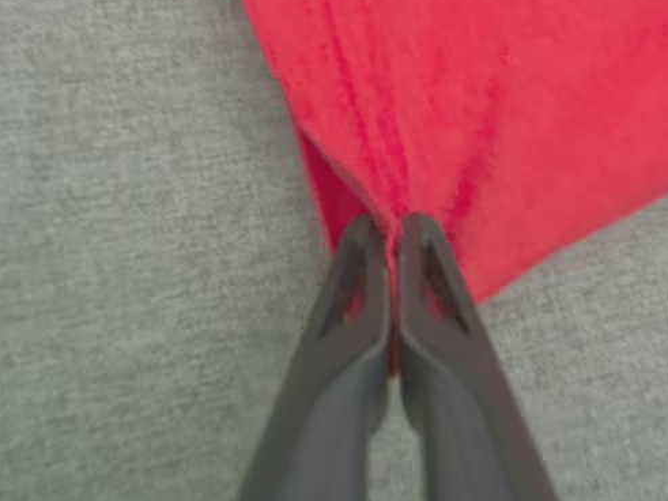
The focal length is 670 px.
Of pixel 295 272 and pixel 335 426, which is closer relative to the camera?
pixel 335 426

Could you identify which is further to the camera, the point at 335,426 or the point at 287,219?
the point at 287,219

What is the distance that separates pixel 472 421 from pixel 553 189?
6.2 cm

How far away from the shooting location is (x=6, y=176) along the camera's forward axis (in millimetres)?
113

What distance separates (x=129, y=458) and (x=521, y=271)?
0.071m

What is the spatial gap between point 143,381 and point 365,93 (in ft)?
0.198

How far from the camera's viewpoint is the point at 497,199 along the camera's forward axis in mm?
117

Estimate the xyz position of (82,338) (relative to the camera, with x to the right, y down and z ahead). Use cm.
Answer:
(-4.0, 1.4, 11.2)

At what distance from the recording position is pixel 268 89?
4.67 inches

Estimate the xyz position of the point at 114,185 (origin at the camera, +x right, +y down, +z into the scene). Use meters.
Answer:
(-0.036, -0.011, 0.114)

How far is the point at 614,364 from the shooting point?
0.121 meters

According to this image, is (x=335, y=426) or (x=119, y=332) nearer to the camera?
(x=335, y=426)

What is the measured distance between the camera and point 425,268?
0.091 metres

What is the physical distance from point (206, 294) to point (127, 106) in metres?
0.035

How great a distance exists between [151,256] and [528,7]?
0.276ft

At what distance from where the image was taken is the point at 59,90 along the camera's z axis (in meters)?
0.115

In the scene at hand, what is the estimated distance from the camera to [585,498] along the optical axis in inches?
4.66

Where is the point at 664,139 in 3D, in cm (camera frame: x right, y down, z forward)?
(6.5, -2.1, 12.3)

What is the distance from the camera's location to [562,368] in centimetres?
11.9

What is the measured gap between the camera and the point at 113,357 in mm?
112

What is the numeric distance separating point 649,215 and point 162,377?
0.306 ft
